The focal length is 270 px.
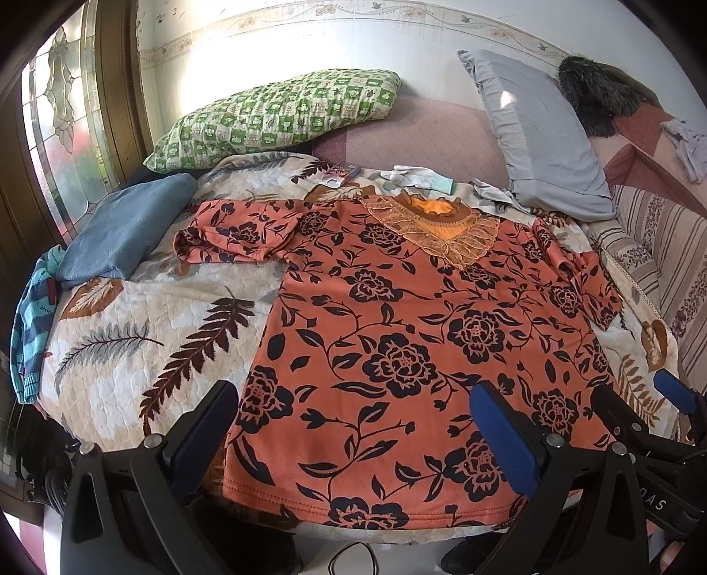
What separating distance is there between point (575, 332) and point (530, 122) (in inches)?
21.50

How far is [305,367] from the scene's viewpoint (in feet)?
0.872

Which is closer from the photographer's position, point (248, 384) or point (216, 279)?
point (248, 384)

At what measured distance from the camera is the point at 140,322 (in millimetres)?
293

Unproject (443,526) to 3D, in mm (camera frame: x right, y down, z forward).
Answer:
(81, 198, 172)

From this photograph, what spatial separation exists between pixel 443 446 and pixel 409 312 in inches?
6.19

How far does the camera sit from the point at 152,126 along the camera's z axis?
781 mm

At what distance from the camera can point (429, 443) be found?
220 millimetres

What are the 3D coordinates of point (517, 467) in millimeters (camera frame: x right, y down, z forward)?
(54, 53, 64)

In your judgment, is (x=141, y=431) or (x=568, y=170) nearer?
(x=141, y=431)

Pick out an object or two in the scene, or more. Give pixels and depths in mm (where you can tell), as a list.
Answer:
- bed (133, 354): 261 mm
- pillows (274, 120): 516 mm
- blue cloth (119, 230)

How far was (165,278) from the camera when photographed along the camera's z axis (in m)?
0.349

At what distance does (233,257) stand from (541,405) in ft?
1.507

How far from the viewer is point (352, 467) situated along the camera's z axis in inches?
8.08

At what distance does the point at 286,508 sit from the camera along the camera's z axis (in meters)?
0.180

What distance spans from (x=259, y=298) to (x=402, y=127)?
0.573m

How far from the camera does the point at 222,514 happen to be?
18.1 centimetres

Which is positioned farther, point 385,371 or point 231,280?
point 231,280
